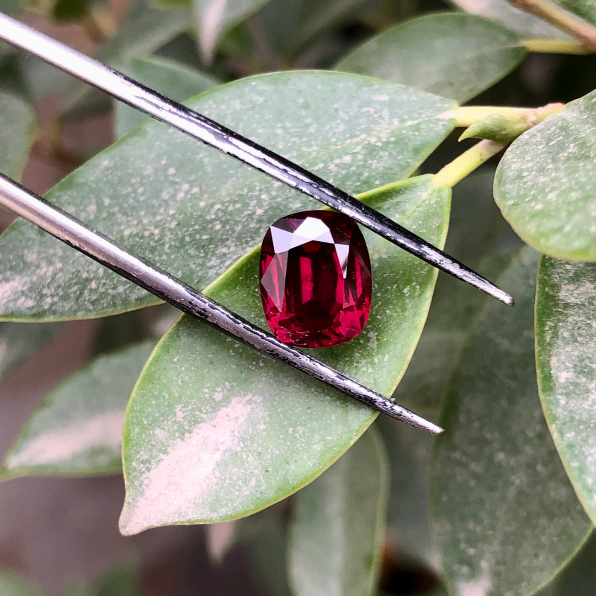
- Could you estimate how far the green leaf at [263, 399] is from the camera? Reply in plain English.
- Looks like 6 cm.
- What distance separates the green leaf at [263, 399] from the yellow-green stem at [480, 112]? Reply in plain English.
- 3 cm
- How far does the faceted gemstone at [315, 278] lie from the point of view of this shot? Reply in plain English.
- Around 6 cm.
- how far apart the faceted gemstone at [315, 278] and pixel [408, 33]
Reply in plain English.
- I get 4 cm.
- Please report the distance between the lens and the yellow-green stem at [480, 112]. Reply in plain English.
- I'd say 7 cm.
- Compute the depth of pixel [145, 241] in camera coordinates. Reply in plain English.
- Estimated at 7 cm.
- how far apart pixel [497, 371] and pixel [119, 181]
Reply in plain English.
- That's roughly 4 cm.
